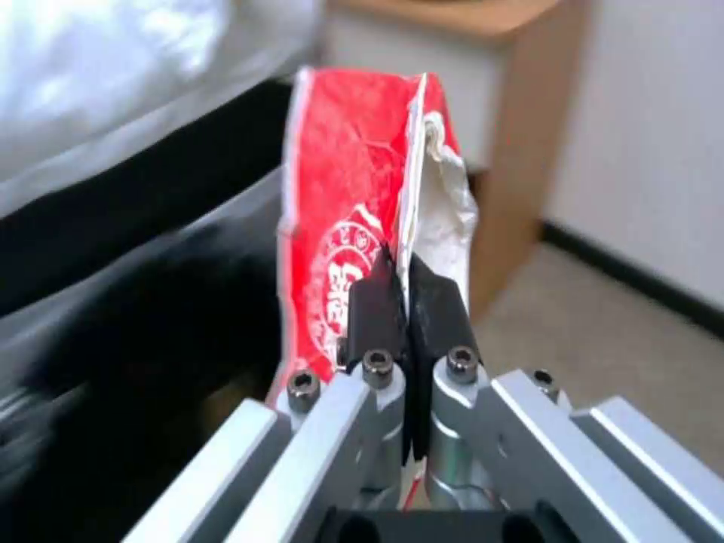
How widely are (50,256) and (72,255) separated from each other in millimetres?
27

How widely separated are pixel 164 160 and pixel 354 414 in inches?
26.61

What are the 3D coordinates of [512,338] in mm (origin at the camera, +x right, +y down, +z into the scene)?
(306, 102, 750)

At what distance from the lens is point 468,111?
1.801 feet

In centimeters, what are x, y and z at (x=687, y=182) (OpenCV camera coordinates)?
(58.9, -12.3, 66.2)

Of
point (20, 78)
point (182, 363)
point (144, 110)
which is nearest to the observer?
point (20, 78)

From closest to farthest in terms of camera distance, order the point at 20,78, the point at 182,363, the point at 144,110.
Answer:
the point at 20,78
the point at 144,110
the point at 182,363

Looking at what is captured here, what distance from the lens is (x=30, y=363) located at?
1.883ft

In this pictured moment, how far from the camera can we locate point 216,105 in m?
0.654

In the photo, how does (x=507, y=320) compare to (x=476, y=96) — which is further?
(x=507, y=320)

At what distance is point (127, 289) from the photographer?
637 millimetres

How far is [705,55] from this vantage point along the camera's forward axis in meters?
0.590

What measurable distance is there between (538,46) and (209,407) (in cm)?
74.6

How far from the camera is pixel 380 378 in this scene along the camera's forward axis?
9.2 centimetres

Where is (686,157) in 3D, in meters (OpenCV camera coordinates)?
(0.577, -0.154, 0.650)

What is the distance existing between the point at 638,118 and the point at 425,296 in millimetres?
780

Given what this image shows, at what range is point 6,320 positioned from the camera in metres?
0.555

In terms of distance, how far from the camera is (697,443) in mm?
606

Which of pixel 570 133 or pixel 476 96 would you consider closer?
pixel 476 96

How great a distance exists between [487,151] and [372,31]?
9.70 inches

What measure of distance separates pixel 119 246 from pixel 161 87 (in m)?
0.215

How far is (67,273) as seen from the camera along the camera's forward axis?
586mm
